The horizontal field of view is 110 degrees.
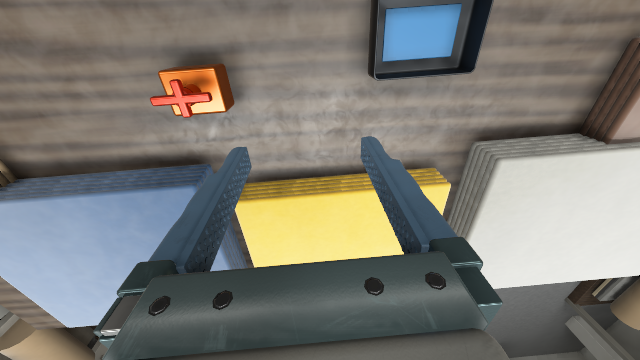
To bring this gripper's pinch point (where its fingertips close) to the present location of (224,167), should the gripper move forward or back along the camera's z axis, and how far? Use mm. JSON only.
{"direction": "back", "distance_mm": 32}

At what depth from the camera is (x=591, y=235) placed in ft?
1.927

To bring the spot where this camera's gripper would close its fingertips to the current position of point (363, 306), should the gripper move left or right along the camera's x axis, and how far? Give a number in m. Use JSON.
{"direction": "right", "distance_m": 0.021}

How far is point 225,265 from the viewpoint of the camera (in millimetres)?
569

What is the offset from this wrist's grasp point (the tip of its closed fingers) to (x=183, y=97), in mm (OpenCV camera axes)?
(-194, -104, 176)

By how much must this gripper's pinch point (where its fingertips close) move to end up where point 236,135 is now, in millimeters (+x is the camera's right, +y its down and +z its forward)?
(-169, -76, 325)

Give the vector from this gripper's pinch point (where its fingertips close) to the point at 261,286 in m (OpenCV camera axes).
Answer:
(-0.004, 0.047, -0.109)

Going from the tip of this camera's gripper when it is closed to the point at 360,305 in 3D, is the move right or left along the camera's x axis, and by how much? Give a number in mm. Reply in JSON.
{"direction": "right", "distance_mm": 20}

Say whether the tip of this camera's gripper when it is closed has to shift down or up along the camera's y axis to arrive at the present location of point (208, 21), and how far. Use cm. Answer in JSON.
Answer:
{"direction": "up", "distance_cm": 24.6}

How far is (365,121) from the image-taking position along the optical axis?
49.1 centimetres

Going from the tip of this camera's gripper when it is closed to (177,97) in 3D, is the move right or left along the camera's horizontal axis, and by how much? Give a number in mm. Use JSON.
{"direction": "left", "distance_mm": 203}

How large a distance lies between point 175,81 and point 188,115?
50 millimetres

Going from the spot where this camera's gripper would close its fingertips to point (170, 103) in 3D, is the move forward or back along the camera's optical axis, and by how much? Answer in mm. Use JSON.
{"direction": "forward", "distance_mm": 180}

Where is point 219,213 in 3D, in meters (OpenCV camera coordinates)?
(-0.047, 0.016, 0.107)

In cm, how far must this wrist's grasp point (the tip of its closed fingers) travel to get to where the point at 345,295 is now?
12.3

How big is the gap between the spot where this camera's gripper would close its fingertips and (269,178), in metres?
0.403

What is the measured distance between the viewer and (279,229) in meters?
0.536

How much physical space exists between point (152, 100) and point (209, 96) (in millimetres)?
84

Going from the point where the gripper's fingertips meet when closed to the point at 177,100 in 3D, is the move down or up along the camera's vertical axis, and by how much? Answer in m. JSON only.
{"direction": "up", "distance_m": 0.100}

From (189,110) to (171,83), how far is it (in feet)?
0.138
